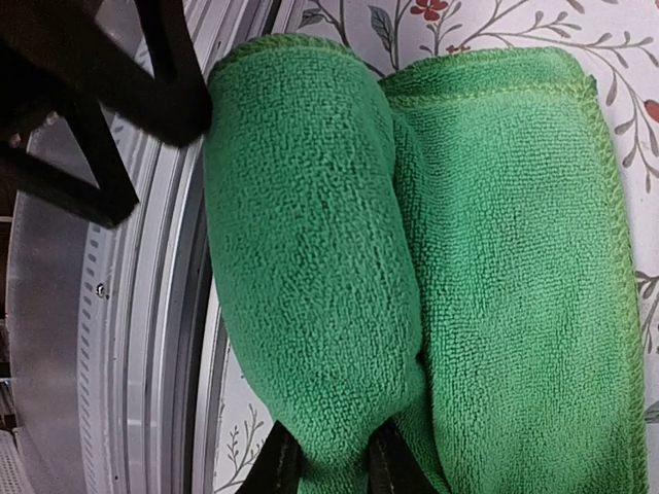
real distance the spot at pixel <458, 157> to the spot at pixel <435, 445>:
82 mm.
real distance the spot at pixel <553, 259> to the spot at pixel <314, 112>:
70 mm.
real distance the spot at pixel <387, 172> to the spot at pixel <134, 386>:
203 mm.
